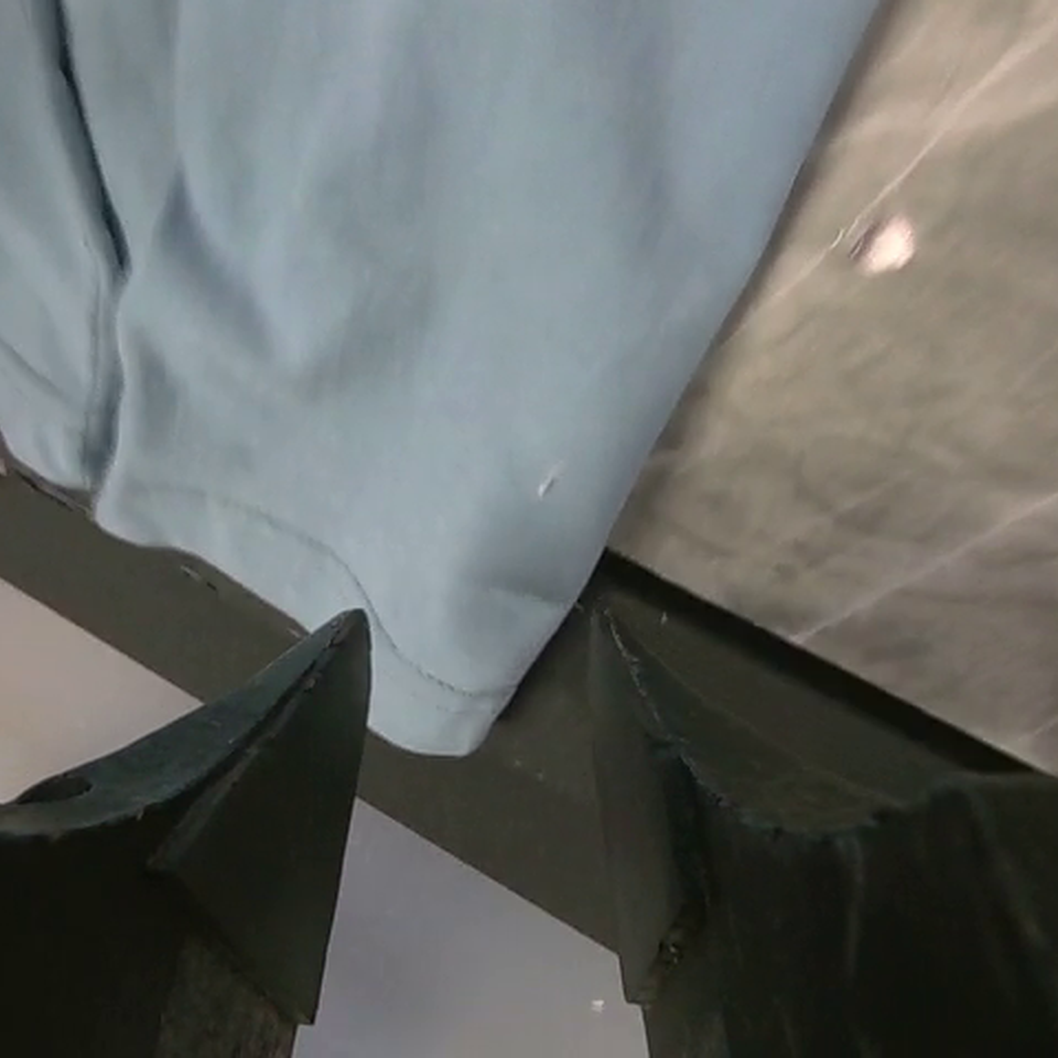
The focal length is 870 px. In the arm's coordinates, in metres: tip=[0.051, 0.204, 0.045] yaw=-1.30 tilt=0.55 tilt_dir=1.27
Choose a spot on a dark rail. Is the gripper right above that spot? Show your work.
Dark rail: at (710, 728)
Spot straight below the gripper: (548, 546)
Error right in the image ≈ 0.047 m
Error up in the image ≈ 0.028 m (measured in the arm's xy plane; from this camera angle, the point appears below the landing spot)
Image right, in the arm's axes = (cos(yaw), sin(yaw)) = (cos(-1.30), sin(-1.30)) = (0.267, -0.964)
Image up, in the arm's axes = (-sin(yaw), cos(yaw)) = (0.964, 0.267)
Move = error right × image right + error up × image up = 0.047 × (0.267, -0.964) + 0.028 × (0.964, 0.267) = (0.040, -0.038) m
New position = tip + move = (0.051, 0.204) + (0.040, -0.038) = (0.091, 0.166) m
Distance to move = √(0.040² + (-0.038)²) = 0.055 m
Lined up (within 0.02 m)? 0.055 ≥ 0.02, so no
